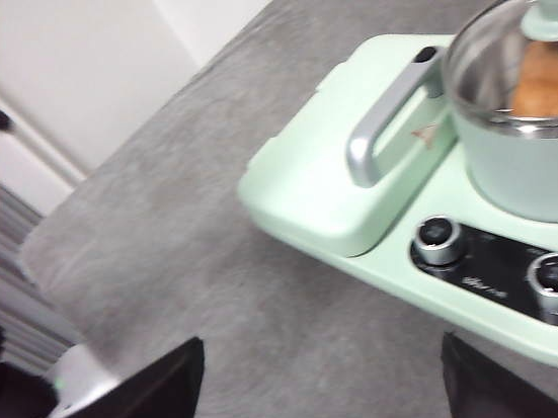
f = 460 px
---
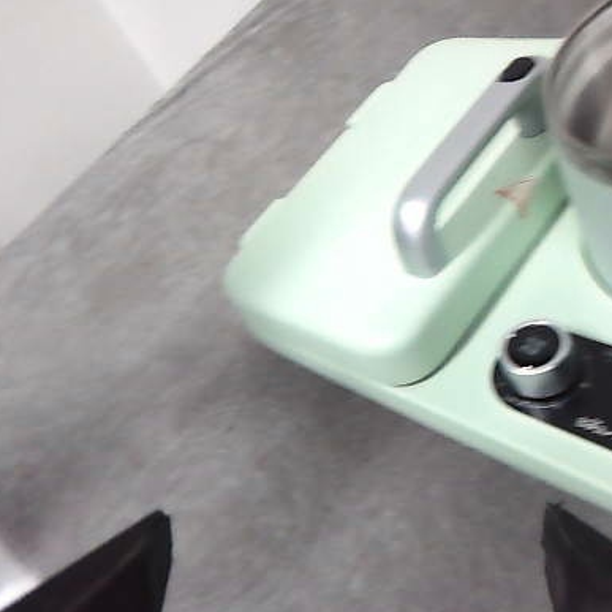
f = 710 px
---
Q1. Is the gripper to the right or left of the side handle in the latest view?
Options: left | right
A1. left

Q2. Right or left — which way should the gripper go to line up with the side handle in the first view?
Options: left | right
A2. right

